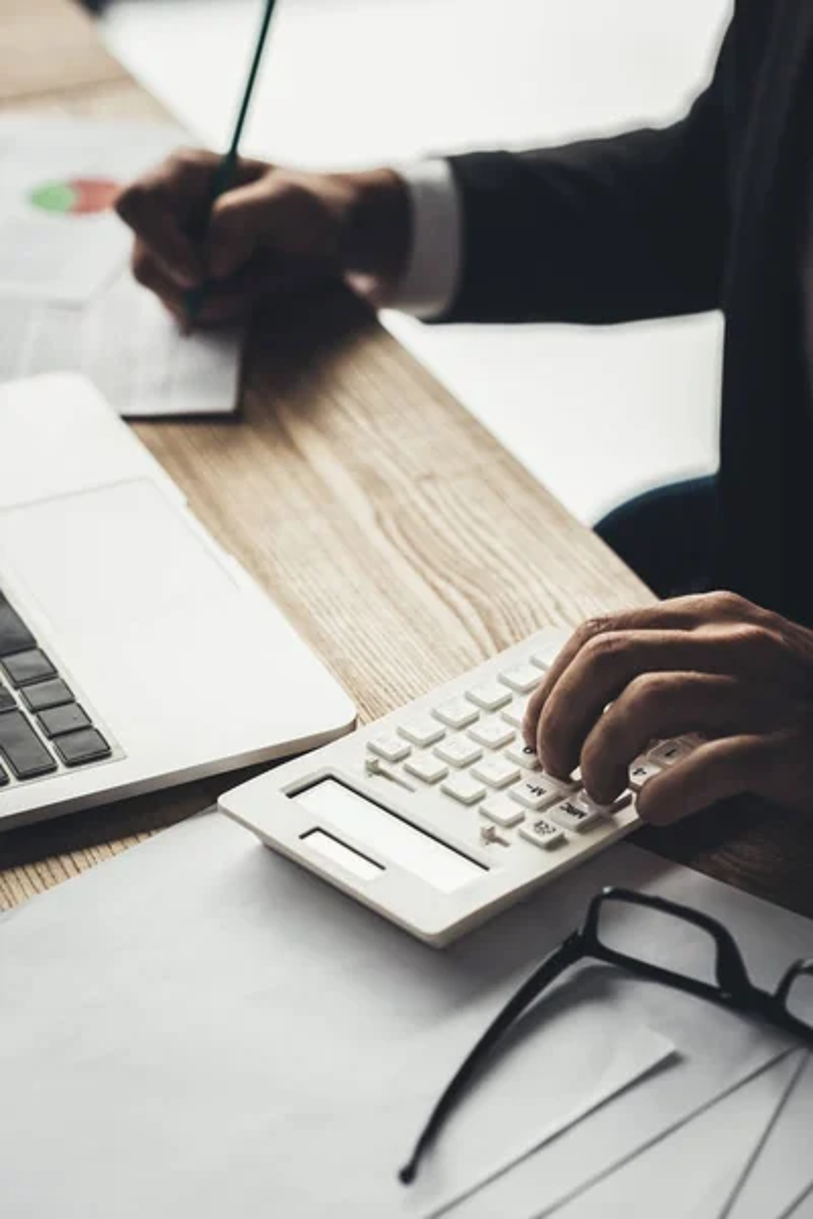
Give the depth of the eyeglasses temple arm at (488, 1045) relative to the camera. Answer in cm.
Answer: 82.3 cm.
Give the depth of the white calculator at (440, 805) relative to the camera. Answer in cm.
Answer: 88.7 cm.
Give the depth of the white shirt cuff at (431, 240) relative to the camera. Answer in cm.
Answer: 126.1 cm.
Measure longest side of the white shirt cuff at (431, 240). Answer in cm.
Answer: 8.0 cm.
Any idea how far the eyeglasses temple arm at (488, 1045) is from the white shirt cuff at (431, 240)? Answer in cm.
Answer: 54.9 cm.
